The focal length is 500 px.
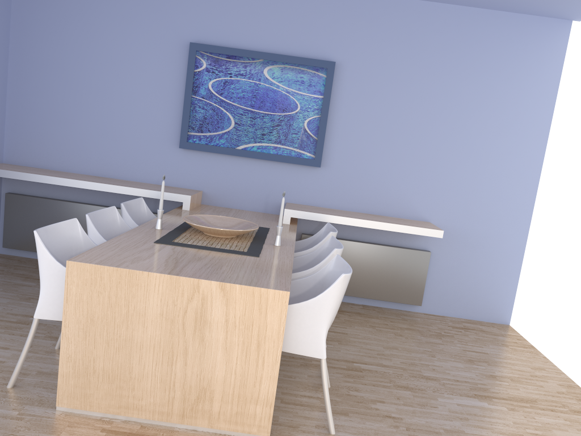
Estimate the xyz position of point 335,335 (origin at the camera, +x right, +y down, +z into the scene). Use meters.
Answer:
(0.33, 0.88, 3.76)

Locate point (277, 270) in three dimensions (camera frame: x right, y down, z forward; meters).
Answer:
(-0.07, 0.27, 2.56)

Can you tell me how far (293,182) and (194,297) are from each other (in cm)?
240

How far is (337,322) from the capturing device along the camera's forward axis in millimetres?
4065

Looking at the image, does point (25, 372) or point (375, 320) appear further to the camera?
point (375, 320)

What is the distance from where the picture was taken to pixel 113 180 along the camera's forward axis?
4.37 meters

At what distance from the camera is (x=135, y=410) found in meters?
2.33

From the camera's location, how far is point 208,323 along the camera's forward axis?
2256mm

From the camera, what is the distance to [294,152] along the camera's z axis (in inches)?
173

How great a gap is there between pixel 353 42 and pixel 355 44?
0.08 feet

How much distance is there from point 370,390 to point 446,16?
313 cm

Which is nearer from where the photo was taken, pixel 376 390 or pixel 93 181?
pixel 376 390

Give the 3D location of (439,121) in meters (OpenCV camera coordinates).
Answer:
(1.30, -0.84, 4.38)

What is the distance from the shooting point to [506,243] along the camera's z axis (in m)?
4.52

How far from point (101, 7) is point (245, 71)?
4.46 ft

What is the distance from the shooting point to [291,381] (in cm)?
294

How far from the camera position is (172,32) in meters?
4.34

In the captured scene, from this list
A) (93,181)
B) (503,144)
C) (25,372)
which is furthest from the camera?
(503,144)

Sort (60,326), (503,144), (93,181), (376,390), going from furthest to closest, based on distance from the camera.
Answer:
(503,144), (93,181), (60,326), (376,390)

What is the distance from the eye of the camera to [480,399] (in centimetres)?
304

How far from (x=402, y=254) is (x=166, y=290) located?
2.72m

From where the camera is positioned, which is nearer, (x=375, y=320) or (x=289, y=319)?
(x=289, y=319)

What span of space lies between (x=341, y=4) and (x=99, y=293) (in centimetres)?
322
